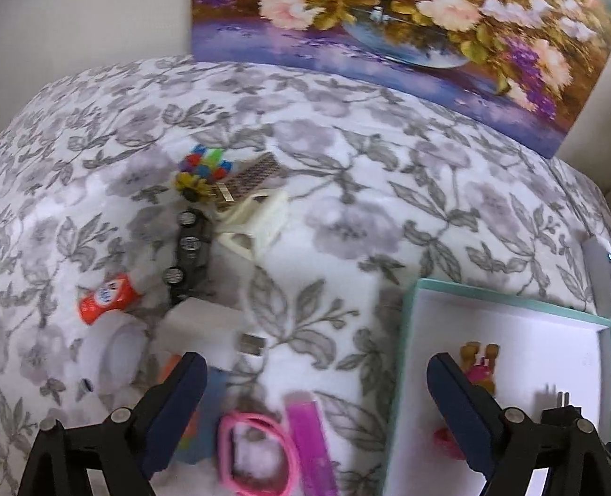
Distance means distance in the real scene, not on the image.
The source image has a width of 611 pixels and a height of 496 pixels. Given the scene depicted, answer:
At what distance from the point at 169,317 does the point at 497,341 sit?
0.236 metres

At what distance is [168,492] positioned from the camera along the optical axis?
0.123 metres

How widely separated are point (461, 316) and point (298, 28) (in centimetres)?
38.8

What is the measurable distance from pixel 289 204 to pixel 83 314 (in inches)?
7.26

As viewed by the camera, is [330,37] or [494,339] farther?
[330,37]

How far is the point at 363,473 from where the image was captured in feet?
0.464

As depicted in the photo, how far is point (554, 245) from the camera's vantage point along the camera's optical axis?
241 mm

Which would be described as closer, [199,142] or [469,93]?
[199,142]

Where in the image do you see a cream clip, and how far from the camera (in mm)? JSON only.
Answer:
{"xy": [255, 226], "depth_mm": 182}

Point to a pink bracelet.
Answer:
[251,456]

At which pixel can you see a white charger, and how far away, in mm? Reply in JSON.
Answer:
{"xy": [204, 329], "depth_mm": 148}

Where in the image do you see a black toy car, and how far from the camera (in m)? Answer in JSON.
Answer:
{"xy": [190, 254], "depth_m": 0.178}

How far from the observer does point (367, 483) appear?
138 millimetres

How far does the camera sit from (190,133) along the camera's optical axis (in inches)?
10.71

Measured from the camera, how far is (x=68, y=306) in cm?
17.9

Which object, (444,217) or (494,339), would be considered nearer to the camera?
(494,339)

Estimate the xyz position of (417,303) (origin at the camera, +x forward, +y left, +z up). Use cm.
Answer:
(19.6, -8.2, -4.0)

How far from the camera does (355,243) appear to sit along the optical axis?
8.68 inches

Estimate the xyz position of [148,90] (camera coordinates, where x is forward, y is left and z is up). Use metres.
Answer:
(0.325, 0.224, 0.232)

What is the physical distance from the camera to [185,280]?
16.9cm

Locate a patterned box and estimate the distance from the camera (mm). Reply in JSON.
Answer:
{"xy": [251, 179], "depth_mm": 209}

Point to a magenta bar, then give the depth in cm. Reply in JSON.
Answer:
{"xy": [312, 451], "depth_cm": 14.2}

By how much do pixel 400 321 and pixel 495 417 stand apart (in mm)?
133
